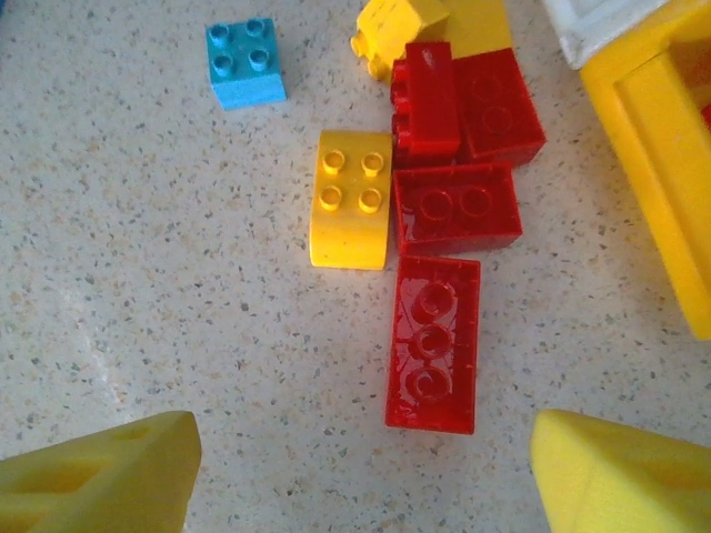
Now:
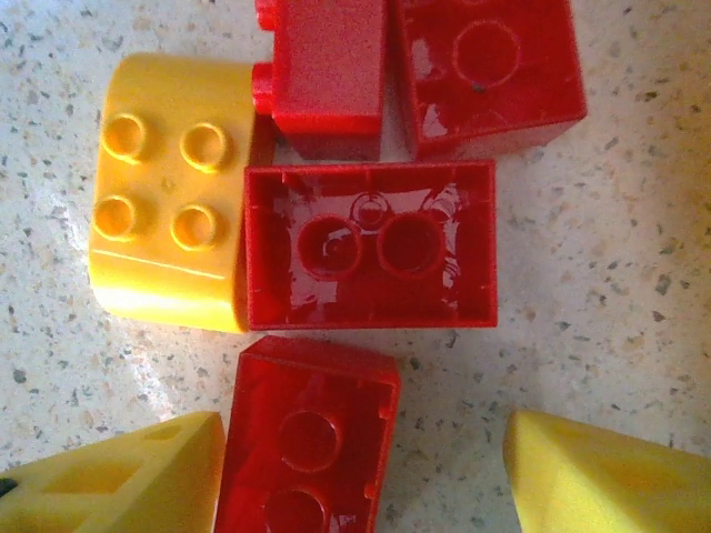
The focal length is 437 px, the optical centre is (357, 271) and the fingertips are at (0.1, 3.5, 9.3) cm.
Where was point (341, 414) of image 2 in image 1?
[451, 283]
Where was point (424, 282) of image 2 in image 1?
[484, 218]
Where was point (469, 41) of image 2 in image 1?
[489, 115]
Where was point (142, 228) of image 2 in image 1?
[343, 202]
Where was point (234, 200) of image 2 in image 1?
[386, 187]
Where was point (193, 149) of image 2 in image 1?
[367, 164]
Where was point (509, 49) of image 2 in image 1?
[507, 117]
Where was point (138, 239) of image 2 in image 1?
[340, 208]
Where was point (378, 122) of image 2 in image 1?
[458, 145]
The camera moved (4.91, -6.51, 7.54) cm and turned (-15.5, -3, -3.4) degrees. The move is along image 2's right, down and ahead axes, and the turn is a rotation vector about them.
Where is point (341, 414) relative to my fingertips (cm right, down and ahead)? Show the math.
Same point in image 1: (451, 283)
Lens distortion: small
Without the rotation = (451, 283) rotated by (15.5, 3, 3.4) degrees = (481, 169)
Shift in y = 169 − 414 = -245 px
Pixels from centre = 169 − 271 = -102 px
Depth = (focal length × move down − pixels from centre × move ahead) / shift = (437 × (-6.51) − (-102) × 7.54) / (-245) = (-2844.87 − (-769.08)) / (-245) = -2075.79 / (-245) = 8.5 cm
Right of the camera = (x − centre x) × depth / focal length = (341 − 357) × 8.5 / 437 = -0.3 cm
Down from the camera = (y − centre y) × depth / focal length = (414 − 271) × 8.5 / 437 = 2.8 cm
From the fingertips = (right, down, depth) − fingertips = (-0.3, 2.8, 8.5) − (0.1, 3.5, 9.3) = (-0.4, -0.7, -0.8) cm
Between the fingers? yes
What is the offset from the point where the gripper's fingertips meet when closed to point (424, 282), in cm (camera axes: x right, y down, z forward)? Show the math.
Same point in image 1: (484, 218)
Lens distortion: small
Without the rotation = (484, 218) rotated by (15.5, 3, 3.4) degrees = (526, 98)
Shift in y = 98 − 282 = -184 px
Pixels from centre = 98 − 271 = -173 px
Depth = (focal length × move down − pixels from centre × move ahead) / shift = (437 × (-6.51) − (-173) × 7.54) / (-184) = (-2844.87 − (-1304.42)) / (-184) = -1540.45 / (-184) = 8.4 cm
Right of the camera = (x − centre x) × depth / focal length = (424 − 357) × 8.4 / 437 = 1.3 cm
Down from the camera = (y − centre y) × depth / focal length = (282 − 271) × 8.4 / 437 = 0.2 cm
From the fingertips = (right, down, depth) − fingertips = (1.3, 0.2, 8.4) − (0.1, 3.5, 9.3) = (1.2, -3.3, -0.9) cm
Between the fingers? no
